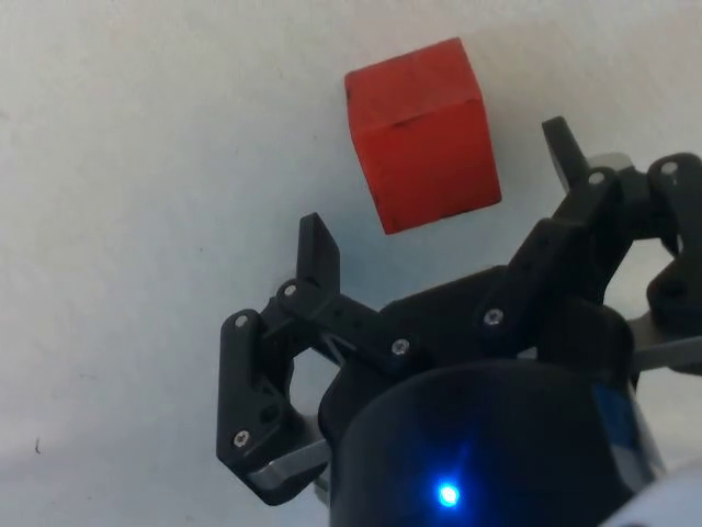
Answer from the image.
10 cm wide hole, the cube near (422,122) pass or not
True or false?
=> True
